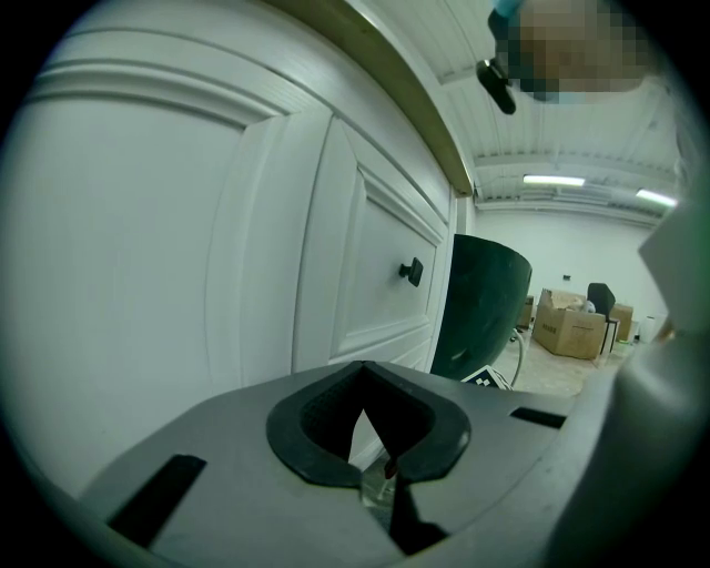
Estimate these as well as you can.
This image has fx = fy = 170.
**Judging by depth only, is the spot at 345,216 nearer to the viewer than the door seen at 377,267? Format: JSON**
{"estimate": true}

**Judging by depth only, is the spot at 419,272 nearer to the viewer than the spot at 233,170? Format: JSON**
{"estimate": false}

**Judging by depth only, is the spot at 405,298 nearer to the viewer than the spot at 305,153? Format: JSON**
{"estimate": false}

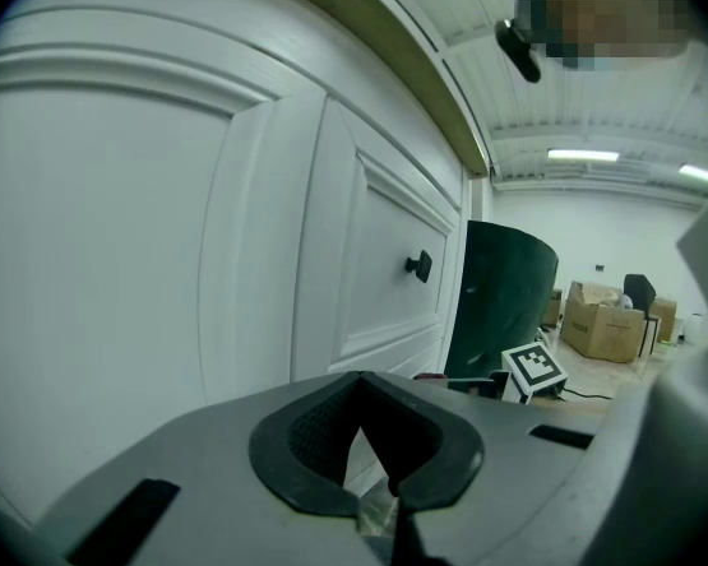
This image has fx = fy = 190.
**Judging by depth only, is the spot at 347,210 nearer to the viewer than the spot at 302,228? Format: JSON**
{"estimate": false}

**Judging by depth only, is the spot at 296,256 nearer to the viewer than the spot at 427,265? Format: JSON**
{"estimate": true}

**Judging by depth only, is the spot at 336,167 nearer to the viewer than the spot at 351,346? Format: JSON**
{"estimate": true}

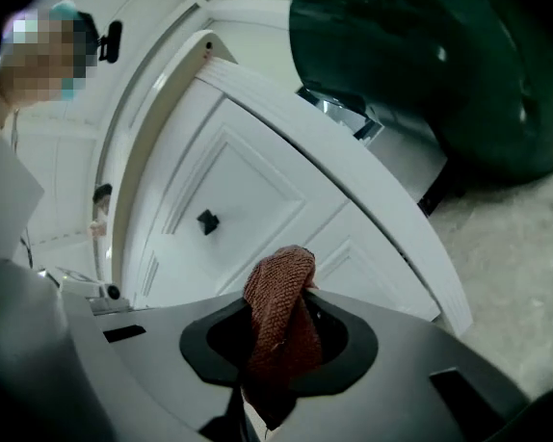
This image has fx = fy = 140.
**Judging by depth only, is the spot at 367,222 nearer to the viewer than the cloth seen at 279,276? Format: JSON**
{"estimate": false}

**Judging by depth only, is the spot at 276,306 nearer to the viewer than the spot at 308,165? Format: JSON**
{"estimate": true}

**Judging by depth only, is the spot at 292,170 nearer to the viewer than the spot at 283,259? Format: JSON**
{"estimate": false}

